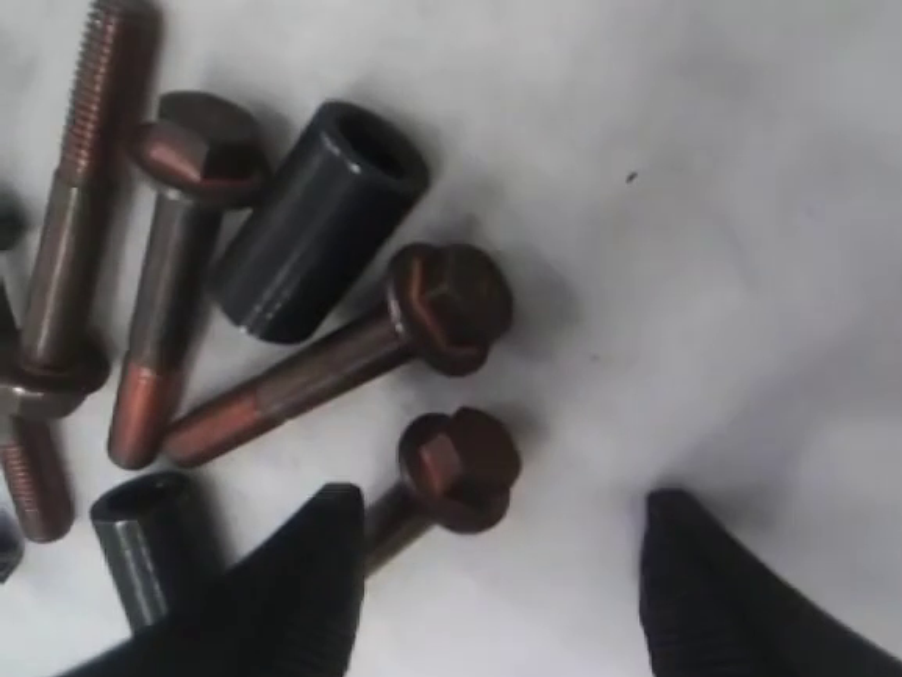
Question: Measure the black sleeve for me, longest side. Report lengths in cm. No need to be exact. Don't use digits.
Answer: four centimetres

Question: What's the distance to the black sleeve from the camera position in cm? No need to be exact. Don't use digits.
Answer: ten centimetres

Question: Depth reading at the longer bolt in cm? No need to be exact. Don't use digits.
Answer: twelve centimetres

